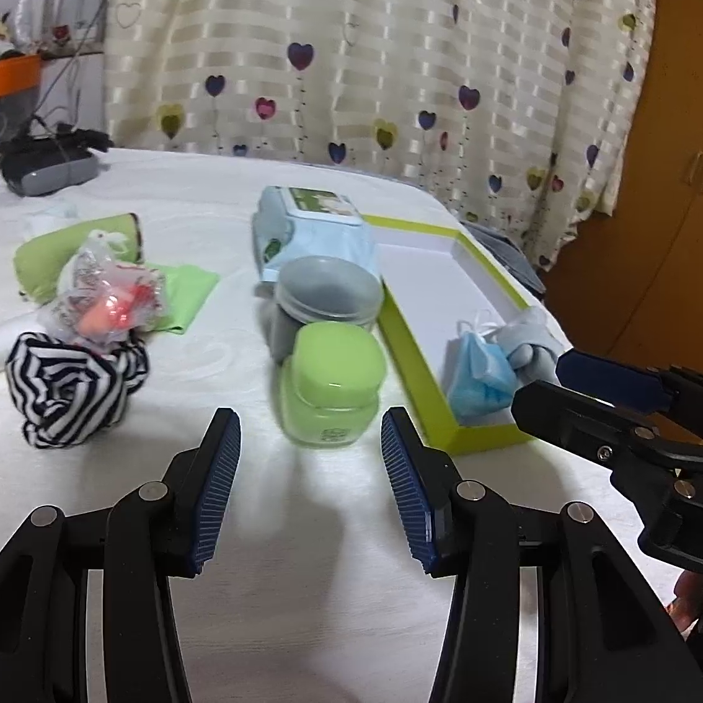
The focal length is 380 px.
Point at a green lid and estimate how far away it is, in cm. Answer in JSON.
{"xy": [338, 362], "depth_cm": 19.0}
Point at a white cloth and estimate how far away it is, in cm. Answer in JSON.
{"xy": [310, 603], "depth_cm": 14.3}
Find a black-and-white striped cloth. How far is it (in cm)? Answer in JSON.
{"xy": [46, 393], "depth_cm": 16.6}
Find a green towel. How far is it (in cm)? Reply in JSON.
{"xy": [190, 284], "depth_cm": 30.6}
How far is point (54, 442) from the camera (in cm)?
15.8
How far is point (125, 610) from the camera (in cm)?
4.3
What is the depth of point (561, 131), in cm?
78.6
